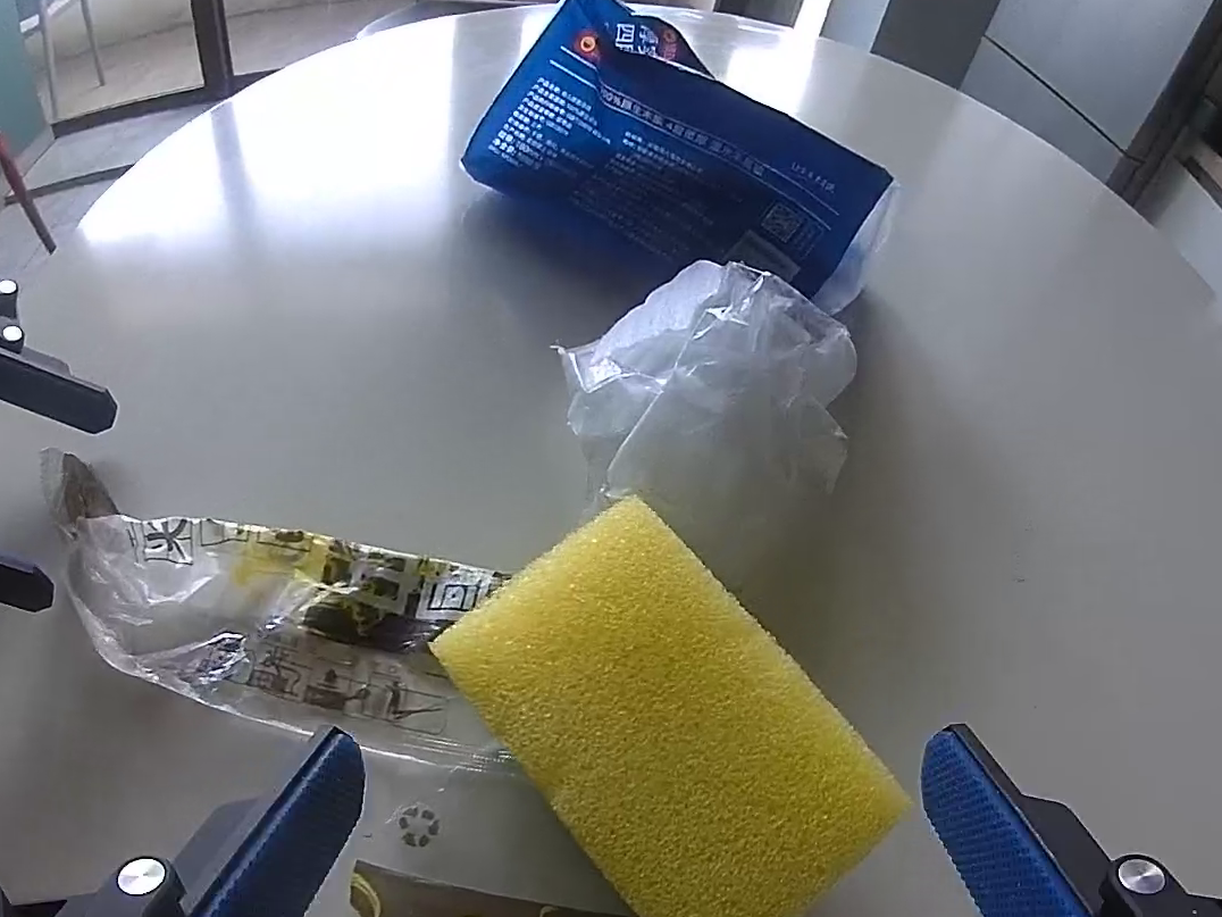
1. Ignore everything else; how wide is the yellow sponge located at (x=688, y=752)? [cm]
~5.6 cm
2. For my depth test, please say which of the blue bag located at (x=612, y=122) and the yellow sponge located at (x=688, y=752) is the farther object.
the blue bag
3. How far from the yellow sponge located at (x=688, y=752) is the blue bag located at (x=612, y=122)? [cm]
~23.4 cm
